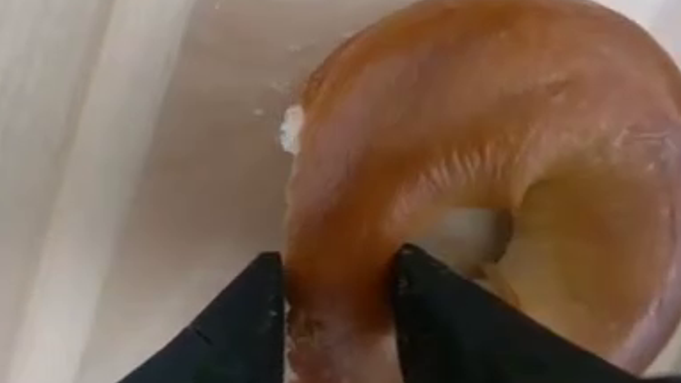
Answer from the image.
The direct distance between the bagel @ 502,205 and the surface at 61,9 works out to 88 mm.
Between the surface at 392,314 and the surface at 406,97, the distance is 38 mm.
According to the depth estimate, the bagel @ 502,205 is 111 mm from the camera.
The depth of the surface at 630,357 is 119 mm.
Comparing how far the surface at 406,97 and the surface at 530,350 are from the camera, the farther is the surface at 406,97.
